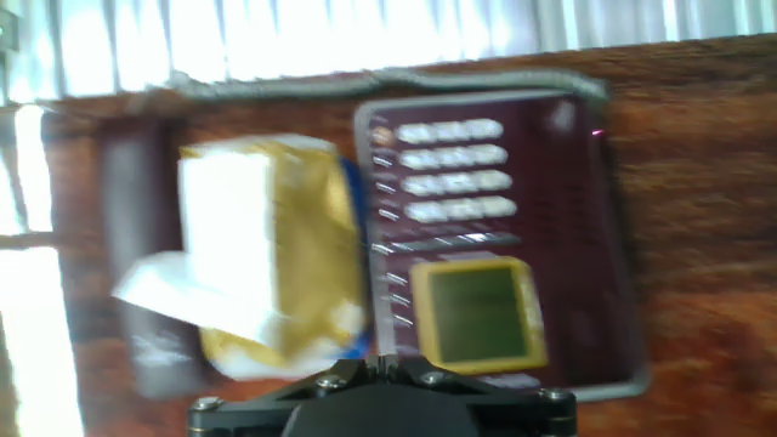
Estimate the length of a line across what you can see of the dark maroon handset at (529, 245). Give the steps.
Physical size: about 16.6 cm
Opposite edges: (370, 262), (620, 236)
Apparent size = sqrt((620 - 370)^2 + (262 - 236)^2) = 251 px
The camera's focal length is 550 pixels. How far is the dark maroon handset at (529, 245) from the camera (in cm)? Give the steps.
Distance = focal length * physical size / apparent size = 550 * 16.6 / 251 = 36.4 cm
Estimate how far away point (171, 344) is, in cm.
35.4
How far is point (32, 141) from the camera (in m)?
0.390
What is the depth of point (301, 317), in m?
0.315
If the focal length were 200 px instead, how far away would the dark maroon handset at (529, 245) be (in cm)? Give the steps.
Distance = focal length * physical size / apparent size = 200 * 16.6 / 251 = 13.2 cm
